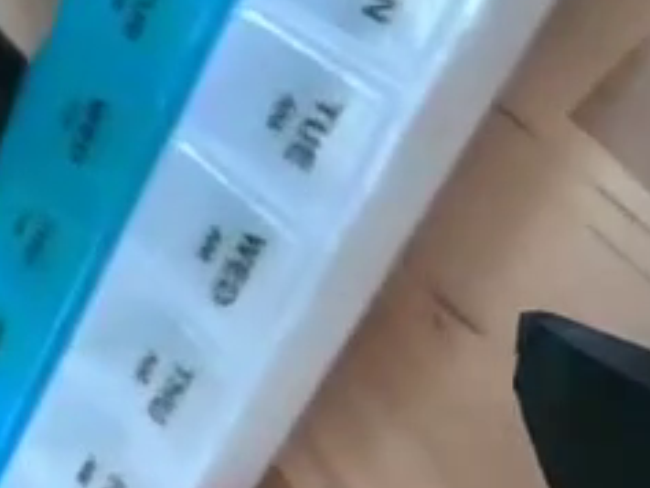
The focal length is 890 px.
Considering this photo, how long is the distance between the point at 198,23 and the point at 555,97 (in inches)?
2.48

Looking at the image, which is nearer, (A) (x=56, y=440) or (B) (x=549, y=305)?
(B) (x=549, y=305)

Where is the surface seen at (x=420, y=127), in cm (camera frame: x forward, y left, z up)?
(14.1, -1.4, 1.8)

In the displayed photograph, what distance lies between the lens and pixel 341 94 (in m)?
0.145

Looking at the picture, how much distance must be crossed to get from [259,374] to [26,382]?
0.062m

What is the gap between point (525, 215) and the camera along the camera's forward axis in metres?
0.160

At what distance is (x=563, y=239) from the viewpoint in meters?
0.156

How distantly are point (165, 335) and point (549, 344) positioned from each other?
80mm

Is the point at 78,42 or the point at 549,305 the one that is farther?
the point at 78,42

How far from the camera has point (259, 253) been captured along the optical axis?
0.153 metres

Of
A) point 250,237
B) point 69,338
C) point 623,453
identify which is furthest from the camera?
point 69,338

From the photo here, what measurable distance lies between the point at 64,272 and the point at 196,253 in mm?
36

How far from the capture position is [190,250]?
0.162 m

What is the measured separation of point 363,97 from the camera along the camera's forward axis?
143 mm

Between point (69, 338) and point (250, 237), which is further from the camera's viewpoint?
point (69, 338)

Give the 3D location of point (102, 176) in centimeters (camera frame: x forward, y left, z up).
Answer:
(17.4, 4.5, 1.3)

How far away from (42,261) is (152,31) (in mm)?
55

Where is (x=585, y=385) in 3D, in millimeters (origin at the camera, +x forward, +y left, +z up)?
(99, -26, -14)

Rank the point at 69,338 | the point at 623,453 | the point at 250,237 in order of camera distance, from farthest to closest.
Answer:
the point at 69,338 > the point at 250,237 > the point at 623,453

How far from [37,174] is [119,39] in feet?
0.120

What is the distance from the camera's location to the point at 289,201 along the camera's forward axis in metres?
0.150

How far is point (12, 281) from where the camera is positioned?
190 mm

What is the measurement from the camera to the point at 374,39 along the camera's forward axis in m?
0.142
